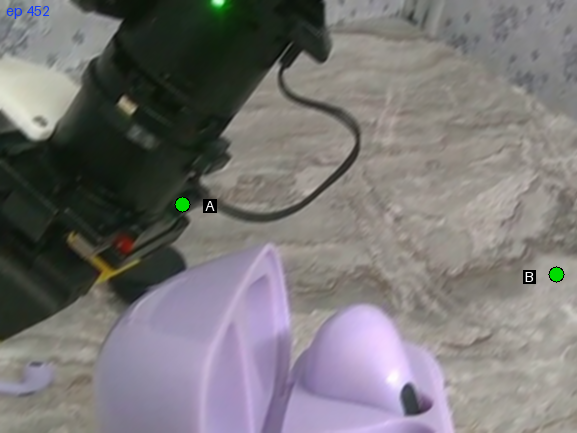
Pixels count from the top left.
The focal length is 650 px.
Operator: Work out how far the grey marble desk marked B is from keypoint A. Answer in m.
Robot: Straight line: 0.326 m.
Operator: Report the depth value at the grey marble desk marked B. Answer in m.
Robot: About 0.496 m.
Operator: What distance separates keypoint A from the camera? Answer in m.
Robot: That's 0.311 m.
